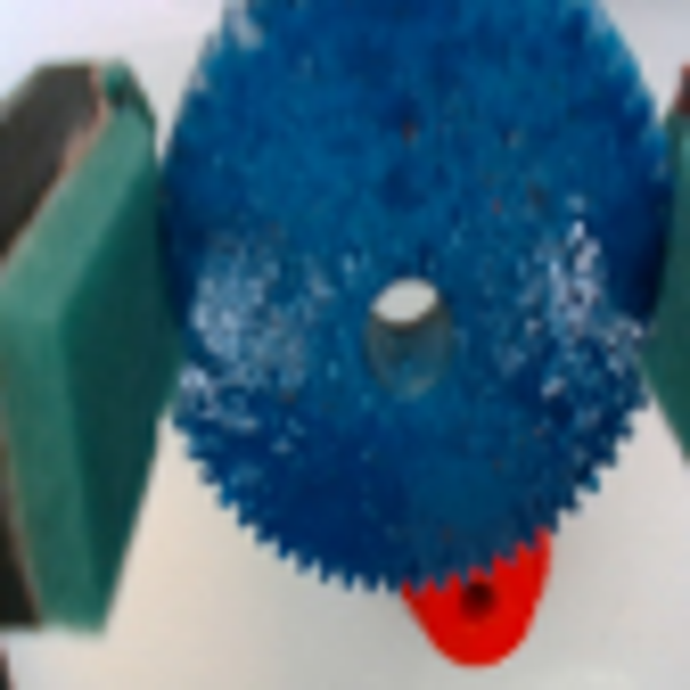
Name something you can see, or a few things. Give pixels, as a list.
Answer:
- blue gear (406, 308)

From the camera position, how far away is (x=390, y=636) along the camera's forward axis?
34.8cm

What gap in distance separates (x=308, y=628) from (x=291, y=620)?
11 millimetres

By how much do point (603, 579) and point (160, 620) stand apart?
275 mm

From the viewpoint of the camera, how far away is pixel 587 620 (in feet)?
1.23

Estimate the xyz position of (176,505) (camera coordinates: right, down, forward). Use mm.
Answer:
(-91, 85, 319)

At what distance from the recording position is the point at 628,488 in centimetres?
35.2

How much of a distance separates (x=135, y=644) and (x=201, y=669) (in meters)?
0.04

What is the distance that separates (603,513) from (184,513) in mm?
244

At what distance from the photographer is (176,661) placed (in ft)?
1.14

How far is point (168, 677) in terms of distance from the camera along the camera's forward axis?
34.9cm

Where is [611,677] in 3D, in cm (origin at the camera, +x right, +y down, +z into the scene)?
(18.9, 23.8, 39.7)

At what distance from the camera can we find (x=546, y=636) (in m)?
0.38

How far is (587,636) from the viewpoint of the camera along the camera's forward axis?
14.95 inches

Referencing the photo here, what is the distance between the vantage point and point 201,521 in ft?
1.06
